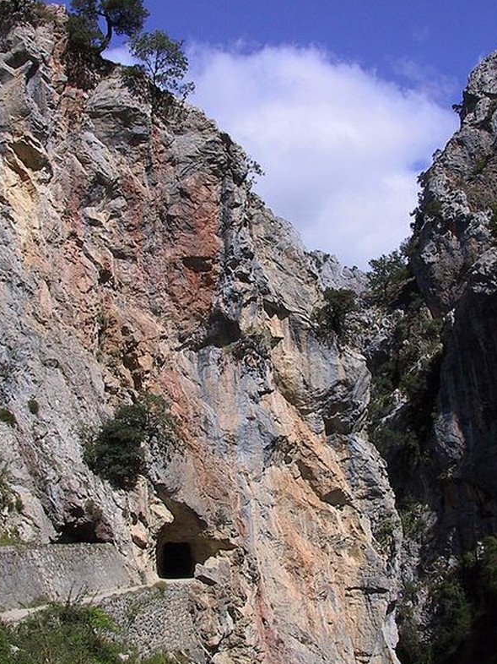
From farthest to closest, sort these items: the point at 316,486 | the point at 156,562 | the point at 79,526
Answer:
the point at 316,486 > the point at 156,562 > the point at 79,526

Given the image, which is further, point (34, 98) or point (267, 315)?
point (267, 315)

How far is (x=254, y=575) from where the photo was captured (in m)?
28.0

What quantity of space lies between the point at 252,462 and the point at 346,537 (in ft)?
20.7

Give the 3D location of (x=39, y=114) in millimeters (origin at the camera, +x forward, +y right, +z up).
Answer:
(28624, -7366, 7648)

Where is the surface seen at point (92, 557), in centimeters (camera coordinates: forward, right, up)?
(2053, -388, -559)

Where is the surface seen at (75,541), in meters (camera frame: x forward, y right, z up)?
(22.17, -4.65, -5.63)

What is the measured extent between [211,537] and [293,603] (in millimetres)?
4392

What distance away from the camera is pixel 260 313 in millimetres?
32929

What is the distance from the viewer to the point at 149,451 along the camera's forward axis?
87.0 ft

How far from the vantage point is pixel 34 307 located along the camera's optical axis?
2482cm

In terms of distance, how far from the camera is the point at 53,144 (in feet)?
95.7

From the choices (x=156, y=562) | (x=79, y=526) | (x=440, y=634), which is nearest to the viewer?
(x=79, y=526)

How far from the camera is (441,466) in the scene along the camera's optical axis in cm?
6071

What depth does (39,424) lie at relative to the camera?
884 inches

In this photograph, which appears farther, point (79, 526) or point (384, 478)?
point (384, 478)

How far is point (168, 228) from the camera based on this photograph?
31.1 m

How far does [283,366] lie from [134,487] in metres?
10.4

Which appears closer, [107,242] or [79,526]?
[79,526]

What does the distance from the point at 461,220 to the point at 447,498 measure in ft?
78.0

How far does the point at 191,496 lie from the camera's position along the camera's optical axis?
27.5 metres

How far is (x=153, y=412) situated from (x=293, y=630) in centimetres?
897

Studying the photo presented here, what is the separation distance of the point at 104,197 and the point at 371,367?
49994mm
